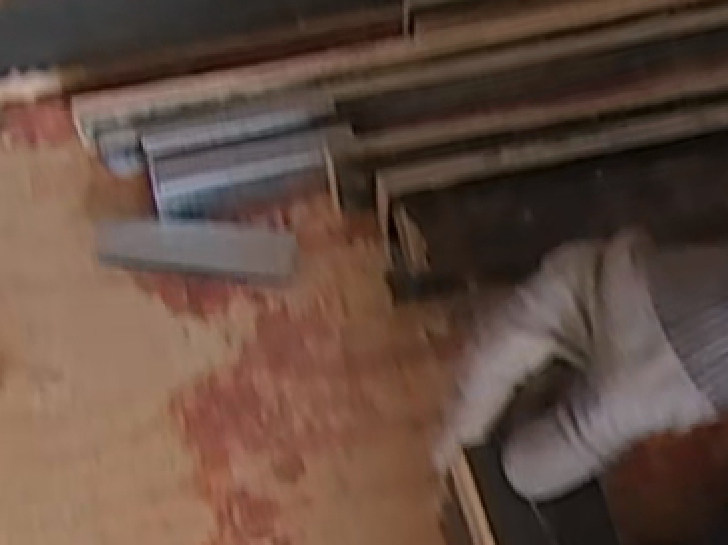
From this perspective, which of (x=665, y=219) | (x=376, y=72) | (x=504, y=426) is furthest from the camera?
(x=376, y=72)

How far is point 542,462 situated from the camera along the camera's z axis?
0.42m

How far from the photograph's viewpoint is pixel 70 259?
1.837 feet

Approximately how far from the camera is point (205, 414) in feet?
1.69

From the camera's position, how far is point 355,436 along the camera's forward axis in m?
0.51

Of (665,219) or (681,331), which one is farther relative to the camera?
(665,219)

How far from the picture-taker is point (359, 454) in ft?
1.67

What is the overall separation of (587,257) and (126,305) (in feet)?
0.79

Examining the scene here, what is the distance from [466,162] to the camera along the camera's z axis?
21.65 inches

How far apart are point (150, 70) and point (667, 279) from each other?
0.35 m

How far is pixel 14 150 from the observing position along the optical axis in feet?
1.95

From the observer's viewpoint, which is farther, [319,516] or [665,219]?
[665,219]

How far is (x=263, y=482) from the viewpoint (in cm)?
50.0

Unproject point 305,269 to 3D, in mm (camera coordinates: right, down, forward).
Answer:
(-30, -1, 560)

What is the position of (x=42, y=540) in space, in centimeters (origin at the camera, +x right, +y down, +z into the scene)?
(-14.1, 11.8, 47.6)

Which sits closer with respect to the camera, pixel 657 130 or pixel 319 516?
pixel 319 516

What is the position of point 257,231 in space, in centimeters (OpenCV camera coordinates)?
(-5.5, -2.1, 56.8)

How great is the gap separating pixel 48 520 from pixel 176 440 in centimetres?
6.7

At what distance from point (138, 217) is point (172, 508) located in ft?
0.54

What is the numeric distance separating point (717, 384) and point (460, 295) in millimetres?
174

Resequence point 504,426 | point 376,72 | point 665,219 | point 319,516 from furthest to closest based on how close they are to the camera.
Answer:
1. point 376,72
2. point 665,219
3. point 319,516
4. point 504,426

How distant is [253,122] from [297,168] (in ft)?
0.13

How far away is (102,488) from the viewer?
492 mm
